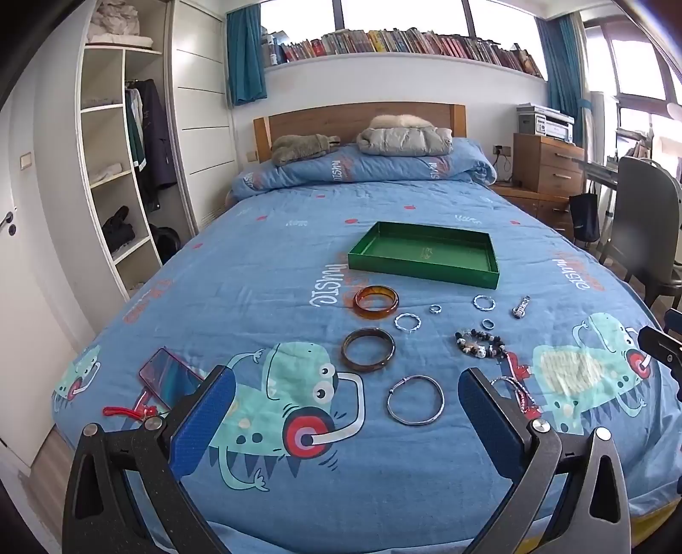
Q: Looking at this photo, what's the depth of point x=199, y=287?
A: 563 mm
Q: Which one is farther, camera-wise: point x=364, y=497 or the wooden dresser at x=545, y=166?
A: The wooden dresser at x=545, y=166
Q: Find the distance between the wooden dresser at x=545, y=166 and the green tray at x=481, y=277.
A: 1649 mm
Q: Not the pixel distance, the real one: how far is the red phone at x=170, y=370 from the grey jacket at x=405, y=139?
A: 1459 mm
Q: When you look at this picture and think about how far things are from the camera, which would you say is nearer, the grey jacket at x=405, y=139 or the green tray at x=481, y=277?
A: The green tray
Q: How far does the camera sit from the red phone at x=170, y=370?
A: 347 mm
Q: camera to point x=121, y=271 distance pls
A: 1197 mm
